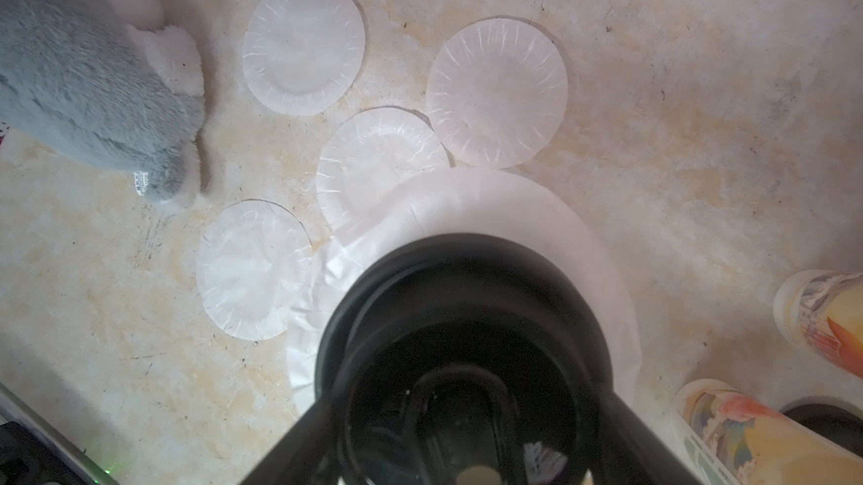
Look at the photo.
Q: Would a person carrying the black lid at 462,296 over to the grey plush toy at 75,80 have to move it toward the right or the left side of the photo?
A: left
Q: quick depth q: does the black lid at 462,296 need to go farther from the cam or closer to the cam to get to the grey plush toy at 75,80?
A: farther
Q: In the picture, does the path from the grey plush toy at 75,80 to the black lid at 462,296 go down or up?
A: down
